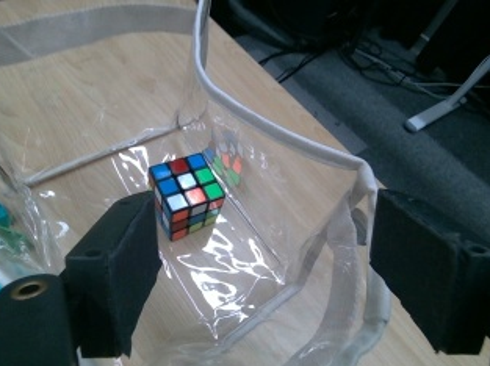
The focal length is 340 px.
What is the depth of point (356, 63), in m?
1.794
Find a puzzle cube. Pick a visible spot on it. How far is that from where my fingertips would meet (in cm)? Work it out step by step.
Where the fingertips would meet: at (262, 207), depth ≈ 11.2 cm
Puzzle cube: at (183, 183), depth ≈ 31.7 cm
Ahead = object depth - fingertip depth = 31.7 - 11.2 = 20.5 cm
Right of the fingertips ≈ -5.7 cm
Down from the fingertips ≈ -1.0 cm
Straight-line distance = sqrt(ahead^2 + right^2 + down^2) = sqrt(20.5^2 + (-5.7)^2 + (-1.0)^2) = 21.3 cm
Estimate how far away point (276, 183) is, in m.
0.417
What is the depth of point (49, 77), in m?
0.427
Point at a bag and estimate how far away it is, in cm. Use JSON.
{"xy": [85, 105], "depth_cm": 41.6}
